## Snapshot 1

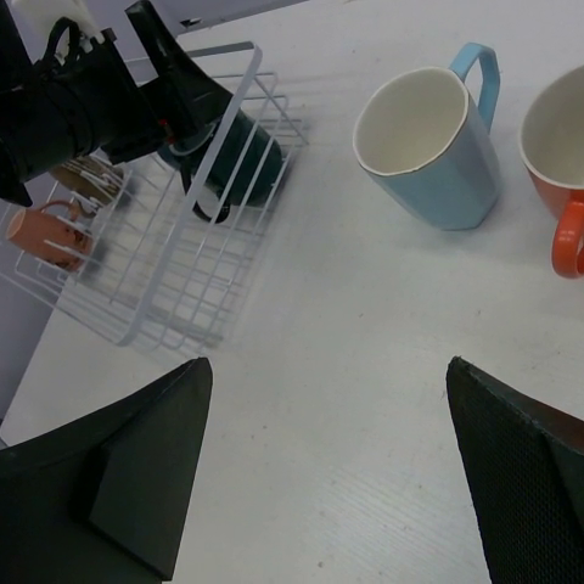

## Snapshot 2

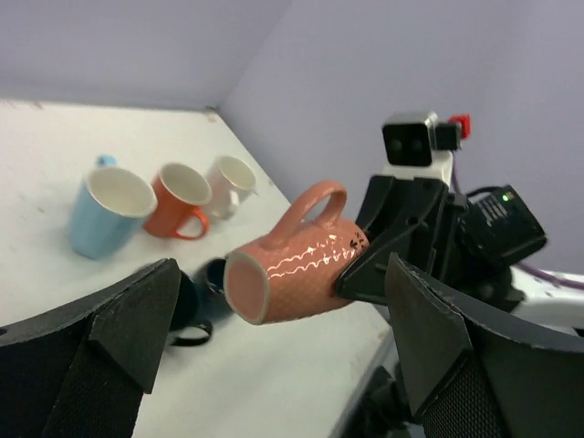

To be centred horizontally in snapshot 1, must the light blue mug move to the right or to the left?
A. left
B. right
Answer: A. left
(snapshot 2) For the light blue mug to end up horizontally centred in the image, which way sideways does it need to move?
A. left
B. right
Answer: B. right
